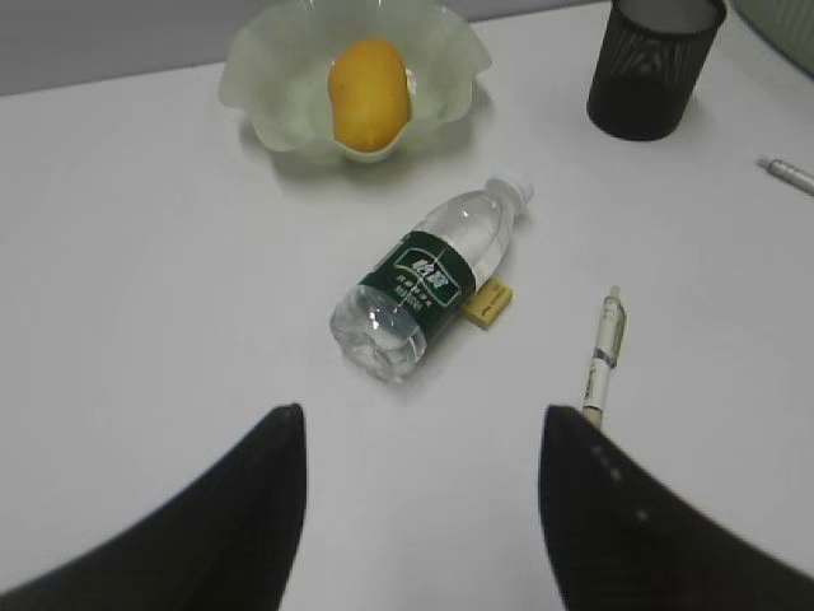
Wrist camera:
Question: If this photo were turned upside down, which would then appear higher in it: the yellow eraser or the mango? Answer in JSON.
Answer: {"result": "the yellow eraser"}

Question: Discarding the one that sits lower in the picture, which of the mango or the bottle seen at (402,304) is kept? Answer in JSON.
Answer: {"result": "the mango"}

